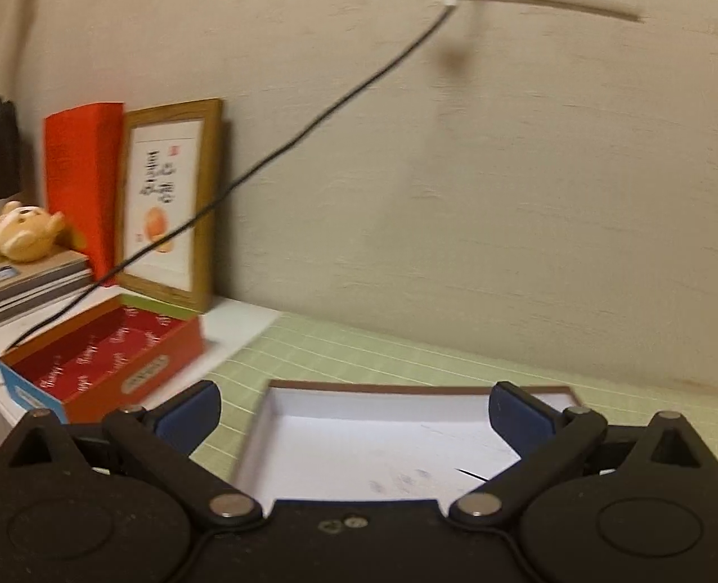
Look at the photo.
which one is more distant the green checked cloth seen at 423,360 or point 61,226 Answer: point 61,226
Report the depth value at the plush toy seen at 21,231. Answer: 61.6cm
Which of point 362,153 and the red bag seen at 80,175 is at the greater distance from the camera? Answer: the red bag seen at 80,175
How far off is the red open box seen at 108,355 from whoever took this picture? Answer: 51.4cm
